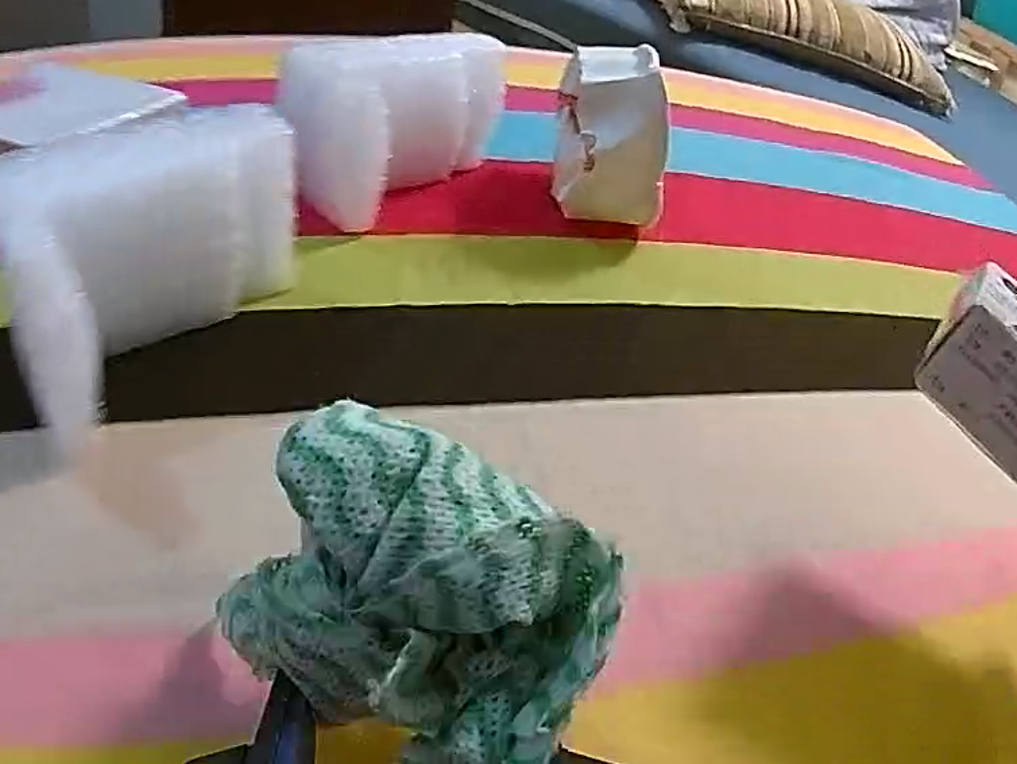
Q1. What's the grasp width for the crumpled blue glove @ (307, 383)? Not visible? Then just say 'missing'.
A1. missing

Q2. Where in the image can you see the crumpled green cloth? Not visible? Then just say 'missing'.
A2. (429, 586)

